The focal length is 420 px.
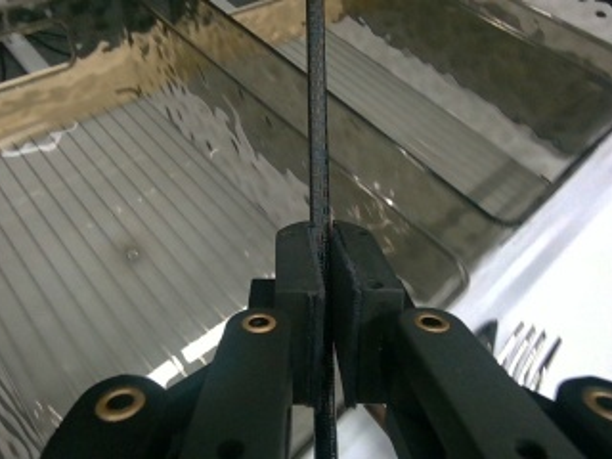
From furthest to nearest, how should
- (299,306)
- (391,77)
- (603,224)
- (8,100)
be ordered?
(391,77) → (603,224) → (8,100) → (299,306)

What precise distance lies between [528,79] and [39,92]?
12.48 inches

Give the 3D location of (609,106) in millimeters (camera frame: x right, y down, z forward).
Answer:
(180, -73, 255)

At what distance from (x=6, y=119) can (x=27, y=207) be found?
63mm

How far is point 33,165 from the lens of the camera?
241 millimetres

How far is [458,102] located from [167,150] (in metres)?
0.223

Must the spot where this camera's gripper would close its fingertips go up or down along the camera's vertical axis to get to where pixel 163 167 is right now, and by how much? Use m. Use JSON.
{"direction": "up", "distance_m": 0.046}

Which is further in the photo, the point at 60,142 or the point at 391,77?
the point at 391,77

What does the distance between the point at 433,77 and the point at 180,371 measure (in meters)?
0.286

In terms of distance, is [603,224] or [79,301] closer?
[79,301]

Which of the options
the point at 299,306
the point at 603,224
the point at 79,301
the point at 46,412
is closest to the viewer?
the point at 299,306

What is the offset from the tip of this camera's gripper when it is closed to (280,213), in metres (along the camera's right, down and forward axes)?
(-0.018, -0.017, 0.122)

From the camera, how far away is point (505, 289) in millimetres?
248

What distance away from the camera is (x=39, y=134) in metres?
0.254

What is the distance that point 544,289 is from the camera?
0.252 metres

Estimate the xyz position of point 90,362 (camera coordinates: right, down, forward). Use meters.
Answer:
(-0.099, 0.061, 0.185)

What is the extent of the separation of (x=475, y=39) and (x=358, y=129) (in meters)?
0.162

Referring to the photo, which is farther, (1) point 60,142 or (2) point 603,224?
(2) point 603,224

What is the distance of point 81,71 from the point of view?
10.14 inches

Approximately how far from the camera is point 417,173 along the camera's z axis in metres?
0.187

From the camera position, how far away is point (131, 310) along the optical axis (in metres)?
0.202

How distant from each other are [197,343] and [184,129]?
0.143 m

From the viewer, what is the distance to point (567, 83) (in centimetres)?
26.8

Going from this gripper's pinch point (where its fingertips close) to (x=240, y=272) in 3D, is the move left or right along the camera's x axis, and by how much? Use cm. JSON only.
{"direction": "left", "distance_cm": 3.9}

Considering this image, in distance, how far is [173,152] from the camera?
0.867ft

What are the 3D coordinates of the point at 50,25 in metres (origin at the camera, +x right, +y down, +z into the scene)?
(-0.146, -0.116, 0.227)

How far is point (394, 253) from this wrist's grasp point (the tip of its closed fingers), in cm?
7.3
